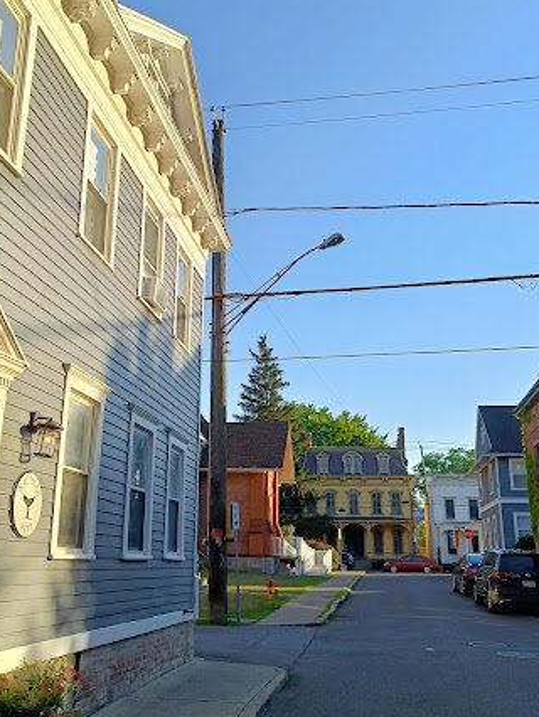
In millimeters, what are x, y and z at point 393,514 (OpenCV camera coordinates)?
(10625, 13355, 69700)

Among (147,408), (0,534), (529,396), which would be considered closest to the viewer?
(0,534)

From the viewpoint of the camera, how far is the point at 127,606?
940 centimetres

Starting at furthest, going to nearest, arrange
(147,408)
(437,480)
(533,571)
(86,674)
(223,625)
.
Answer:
(437,480)
(533,571)
(223,625)
(147,408)
(86,674)

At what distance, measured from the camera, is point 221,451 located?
17.6 metres

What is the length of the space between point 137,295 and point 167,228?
1902mm

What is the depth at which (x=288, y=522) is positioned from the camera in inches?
2235

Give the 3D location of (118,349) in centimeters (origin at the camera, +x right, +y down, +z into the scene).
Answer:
(-181, -11, 947)

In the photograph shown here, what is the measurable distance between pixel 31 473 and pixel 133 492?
3.18m

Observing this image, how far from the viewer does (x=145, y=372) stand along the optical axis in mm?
10537

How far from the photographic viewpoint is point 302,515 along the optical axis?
57.7m

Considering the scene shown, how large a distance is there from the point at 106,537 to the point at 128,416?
1553 mm

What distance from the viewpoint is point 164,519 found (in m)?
11.1

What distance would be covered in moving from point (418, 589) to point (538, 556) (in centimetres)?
1225

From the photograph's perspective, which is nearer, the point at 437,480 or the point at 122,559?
the point at 122,559

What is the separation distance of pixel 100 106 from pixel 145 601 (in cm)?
606

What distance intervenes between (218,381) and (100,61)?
9.73m

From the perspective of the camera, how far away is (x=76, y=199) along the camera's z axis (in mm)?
8114

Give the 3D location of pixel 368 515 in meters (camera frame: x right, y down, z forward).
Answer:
(8.45, 13.50, 69.64)

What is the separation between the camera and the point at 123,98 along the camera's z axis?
9.65 meters

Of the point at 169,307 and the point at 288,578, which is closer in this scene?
the point at 169,307

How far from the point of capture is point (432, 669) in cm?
1212

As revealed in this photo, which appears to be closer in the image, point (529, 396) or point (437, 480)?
point (529, 396)
